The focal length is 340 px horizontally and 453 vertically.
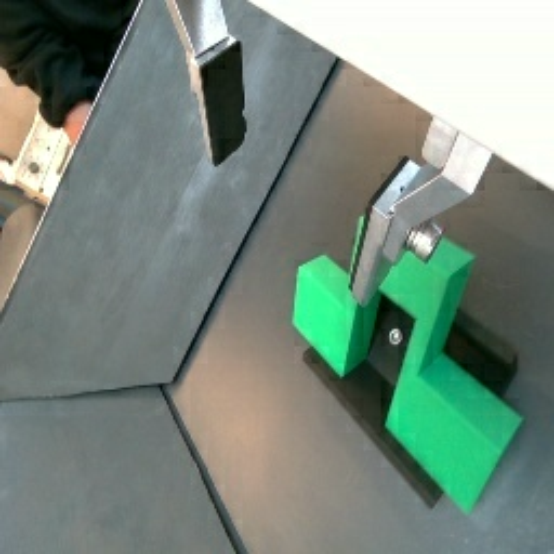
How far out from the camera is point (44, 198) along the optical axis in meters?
1.526

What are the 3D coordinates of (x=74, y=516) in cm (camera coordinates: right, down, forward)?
(-18.8, 17.2, 32.0)

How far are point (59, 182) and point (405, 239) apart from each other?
41.1cm

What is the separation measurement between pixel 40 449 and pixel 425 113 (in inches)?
18.52

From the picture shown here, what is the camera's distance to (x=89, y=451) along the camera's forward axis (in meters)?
0.362

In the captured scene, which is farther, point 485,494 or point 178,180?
point 178,180

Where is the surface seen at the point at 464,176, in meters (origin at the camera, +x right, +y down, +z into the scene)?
(0.053, -0.021, 0.092)

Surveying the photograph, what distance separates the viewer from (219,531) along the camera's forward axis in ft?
1.028

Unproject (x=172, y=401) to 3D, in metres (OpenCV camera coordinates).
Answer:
(-0.120, 0.114, 0.408)

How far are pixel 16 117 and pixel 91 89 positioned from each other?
1.166m

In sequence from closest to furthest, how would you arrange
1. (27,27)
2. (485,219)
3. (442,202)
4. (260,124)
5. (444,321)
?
(442,202)
(444,321)
(485,219)
(260,124)
(27,27)

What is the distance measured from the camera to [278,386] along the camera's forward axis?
328 mm

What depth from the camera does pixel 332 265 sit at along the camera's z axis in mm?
281

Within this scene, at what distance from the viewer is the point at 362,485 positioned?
263 millimetres

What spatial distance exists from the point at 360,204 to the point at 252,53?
18.2 cm

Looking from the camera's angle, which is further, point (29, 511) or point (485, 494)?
point (29, 511)

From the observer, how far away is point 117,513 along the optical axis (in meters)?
0.321

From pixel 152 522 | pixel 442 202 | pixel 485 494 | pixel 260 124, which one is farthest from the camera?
pixel 260 124

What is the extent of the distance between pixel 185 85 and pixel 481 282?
330mm

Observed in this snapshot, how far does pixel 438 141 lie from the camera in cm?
9.9

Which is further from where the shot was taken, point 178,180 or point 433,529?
point 178,180

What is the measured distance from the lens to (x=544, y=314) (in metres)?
0.224

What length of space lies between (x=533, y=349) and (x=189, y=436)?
1.063 feet
